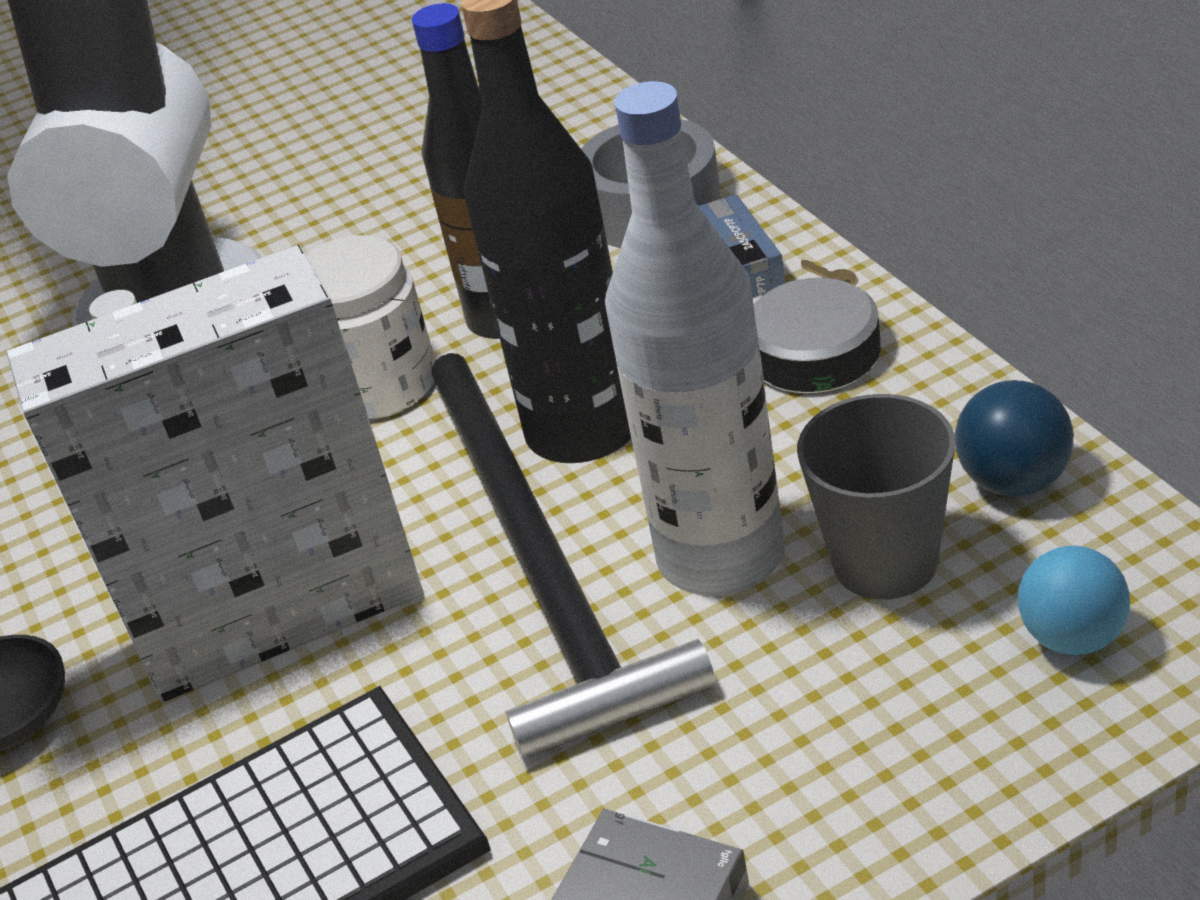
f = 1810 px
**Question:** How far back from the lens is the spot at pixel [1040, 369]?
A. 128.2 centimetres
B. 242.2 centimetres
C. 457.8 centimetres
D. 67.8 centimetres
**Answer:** B

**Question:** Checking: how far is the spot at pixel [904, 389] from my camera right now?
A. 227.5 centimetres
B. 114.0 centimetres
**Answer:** B

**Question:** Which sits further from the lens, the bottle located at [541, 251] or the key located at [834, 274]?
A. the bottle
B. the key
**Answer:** B

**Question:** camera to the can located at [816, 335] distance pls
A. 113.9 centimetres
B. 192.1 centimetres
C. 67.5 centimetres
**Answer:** A

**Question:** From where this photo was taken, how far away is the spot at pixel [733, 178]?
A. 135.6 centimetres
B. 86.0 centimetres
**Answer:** A

